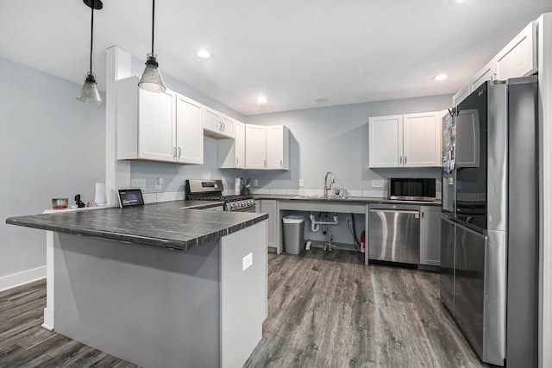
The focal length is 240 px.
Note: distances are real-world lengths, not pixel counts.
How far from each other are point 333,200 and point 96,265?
2.86m

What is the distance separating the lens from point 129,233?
1.13 m

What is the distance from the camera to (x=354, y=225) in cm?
409

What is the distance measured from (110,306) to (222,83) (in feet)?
9.22

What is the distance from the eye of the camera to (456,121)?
192 cm

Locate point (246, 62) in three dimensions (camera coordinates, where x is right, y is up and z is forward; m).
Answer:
(-0.34, 1.38, 2.74)

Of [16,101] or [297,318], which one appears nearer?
[297,318]

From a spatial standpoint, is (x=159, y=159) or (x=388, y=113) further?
(x=388, y=113)

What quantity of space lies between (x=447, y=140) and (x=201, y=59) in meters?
2.62

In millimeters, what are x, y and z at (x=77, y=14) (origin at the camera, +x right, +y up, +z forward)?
(-1591, 1360, 1930)

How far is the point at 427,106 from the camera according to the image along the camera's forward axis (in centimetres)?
379

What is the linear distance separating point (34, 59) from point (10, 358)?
9.40 ft

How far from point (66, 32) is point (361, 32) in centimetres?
265

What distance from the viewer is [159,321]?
4.73 feet

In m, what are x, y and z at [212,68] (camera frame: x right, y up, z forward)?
(-0.76, 1.38, 2.88)

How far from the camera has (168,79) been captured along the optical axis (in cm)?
309

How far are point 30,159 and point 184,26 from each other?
2.46 metres

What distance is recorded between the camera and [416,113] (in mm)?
3684

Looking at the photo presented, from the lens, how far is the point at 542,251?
4.45ft

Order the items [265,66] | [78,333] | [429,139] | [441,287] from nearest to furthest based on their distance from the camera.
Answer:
[78,333]
[441,287]
[265,66]
[429,139]

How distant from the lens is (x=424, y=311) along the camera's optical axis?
2.17m

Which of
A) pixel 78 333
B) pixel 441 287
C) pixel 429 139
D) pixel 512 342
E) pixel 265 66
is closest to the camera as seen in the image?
pixel 512 342

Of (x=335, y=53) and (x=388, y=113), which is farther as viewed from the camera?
(x=388, y=113)
